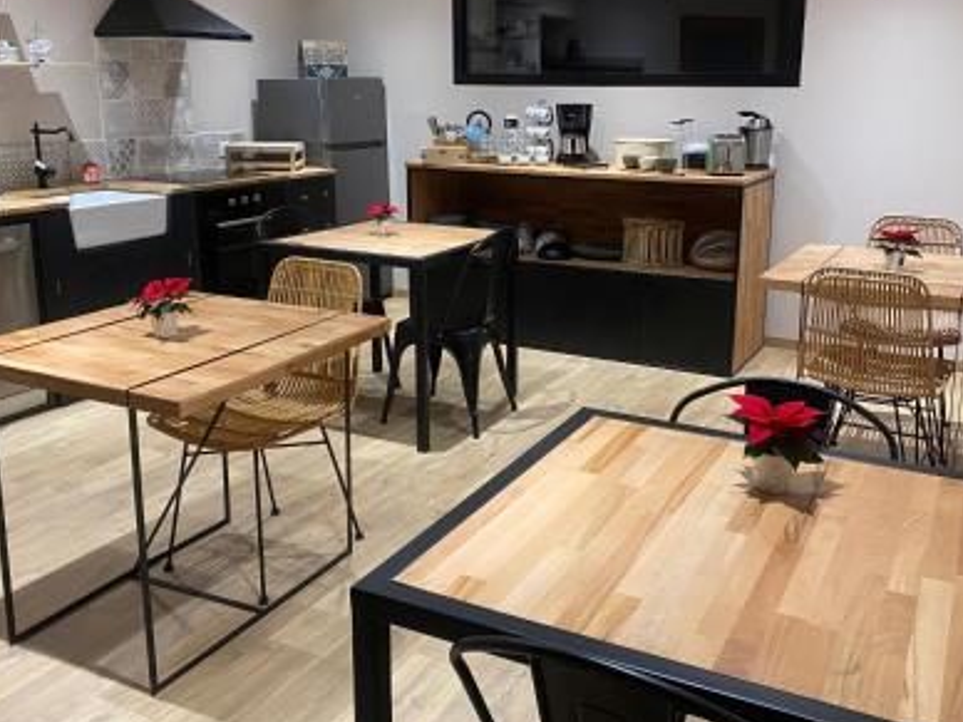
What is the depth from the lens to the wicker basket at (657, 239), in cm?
513.7
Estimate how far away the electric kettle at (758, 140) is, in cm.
502.7
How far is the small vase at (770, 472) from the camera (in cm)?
169.8
